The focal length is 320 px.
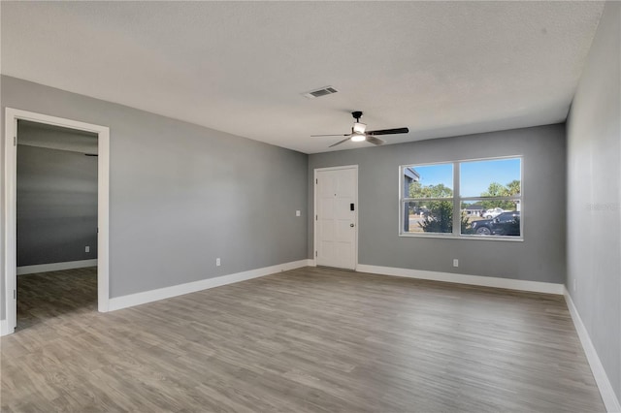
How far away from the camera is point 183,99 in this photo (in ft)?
12.9

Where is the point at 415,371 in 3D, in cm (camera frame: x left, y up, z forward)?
(-83, -130, 252)

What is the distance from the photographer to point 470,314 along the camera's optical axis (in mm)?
3926

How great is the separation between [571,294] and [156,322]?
199 inches

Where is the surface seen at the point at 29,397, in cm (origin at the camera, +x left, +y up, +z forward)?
(191, -131, 219)

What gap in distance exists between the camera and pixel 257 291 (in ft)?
16.8

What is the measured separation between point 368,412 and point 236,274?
413cm

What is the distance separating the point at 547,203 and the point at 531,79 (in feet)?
8.48

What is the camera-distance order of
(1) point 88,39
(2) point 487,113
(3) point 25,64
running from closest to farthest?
1. (1) point 88,39
2. (3) point 25,64
3. (2) point 487,113

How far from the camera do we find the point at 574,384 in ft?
7.64

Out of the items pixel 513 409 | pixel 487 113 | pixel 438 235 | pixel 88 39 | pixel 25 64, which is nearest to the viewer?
pixel 513 409

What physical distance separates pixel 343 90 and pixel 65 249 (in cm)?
708

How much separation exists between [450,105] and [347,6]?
250 centimetres

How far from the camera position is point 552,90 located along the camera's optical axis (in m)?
3.56

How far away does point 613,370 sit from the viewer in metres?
1.93

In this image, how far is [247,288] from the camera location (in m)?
5.30

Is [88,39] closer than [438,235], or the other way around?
[88,39]

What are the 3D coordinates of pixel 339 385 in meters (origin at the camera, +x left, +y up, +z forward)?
(-0.21, -1.30, 2.33)

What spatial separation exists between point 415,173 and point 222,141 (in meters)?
3.69

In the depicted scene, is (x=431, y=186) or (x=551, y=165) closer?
(x=551, y=165)

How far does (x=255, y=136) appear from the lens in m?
5.90

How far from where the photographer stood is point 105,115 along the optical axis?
405cm

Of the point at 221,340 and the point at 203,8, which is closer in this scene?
the point at 203,8
